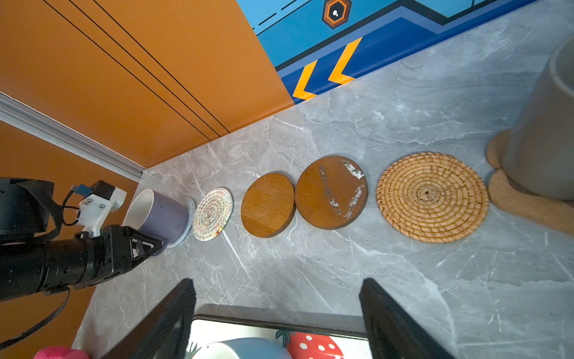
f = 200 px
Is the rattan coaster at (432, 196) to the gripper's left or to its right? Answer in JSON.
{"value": "right"}
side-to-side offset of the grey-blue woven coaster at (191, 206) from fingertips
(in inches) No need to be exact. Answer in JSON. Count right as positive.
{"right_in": -8}
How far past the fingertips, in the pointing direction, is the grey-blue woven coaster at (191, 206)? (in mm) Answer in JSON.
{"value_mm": 316}
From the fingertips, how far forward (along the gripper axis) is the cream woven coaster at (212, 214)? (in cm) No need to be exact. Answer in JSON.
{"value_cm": 27}
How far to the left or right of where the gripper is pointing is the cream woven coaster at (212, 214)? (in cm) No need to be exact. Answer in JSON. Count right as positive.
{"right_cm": -13}
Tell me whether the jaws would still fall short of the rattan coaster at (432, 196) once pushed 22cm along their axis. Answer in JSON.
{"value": false}
